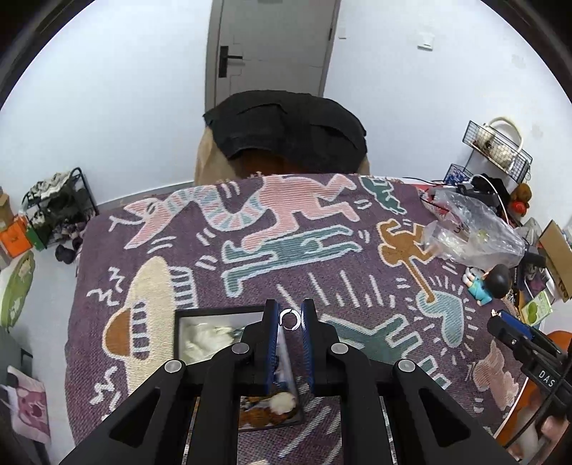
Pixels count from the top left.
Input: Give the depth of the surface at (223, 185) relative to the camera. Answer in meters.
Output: That's 0.374m.
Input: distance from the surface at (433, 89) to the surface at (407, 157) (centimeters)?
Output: The distance is about 40.3cm.
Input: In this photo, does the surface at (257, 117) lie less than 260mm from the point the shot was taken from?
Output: nope
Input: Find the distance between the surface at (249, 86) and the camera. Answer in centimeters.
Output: The surface at (249, 86) sits about 119.3cm away.
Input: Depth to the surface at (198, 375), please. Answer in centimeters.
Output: Estimated at 6.9cm.
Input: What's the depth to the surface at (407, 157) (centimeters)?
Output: About 93.5cm from the camera.
